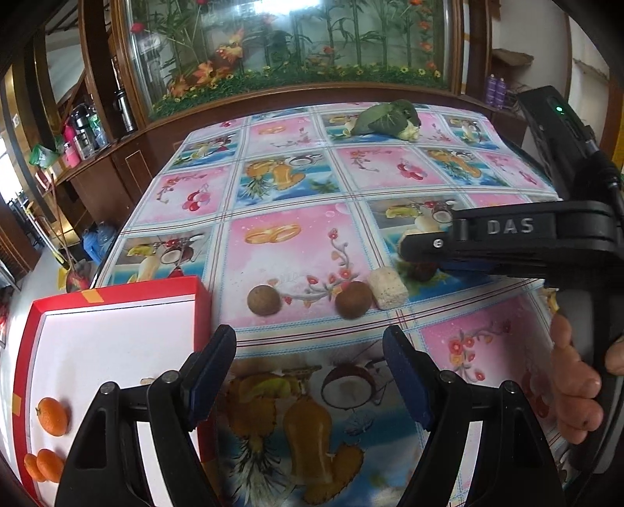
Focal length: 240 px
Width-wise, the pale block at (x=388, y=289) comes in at 2 cm.
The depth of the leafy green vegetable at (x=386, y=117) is 35 cm.
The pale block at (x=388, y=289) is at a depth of 15 cm.
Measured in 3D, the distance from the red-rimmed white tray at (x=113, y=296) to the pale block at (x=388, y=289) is 22 cm.
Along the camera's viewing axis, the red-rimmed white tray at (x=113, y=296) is 16 cm out.
